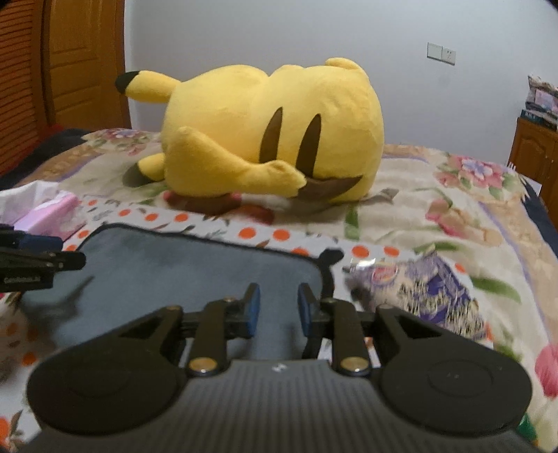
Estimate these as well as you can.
Measured from the camera, the purple snack wrapper @ (419, 289) is 20.1cm away.
The camera's distance to the spot at (334, 39) is greater than its distance to the spot at (180, 203) by 66.3cm.
The camera is separated from the spot at (208, 235) by 31.5cm.
Along the camera's viewing axis, the spot at (72, 112) is 103.2cm out.
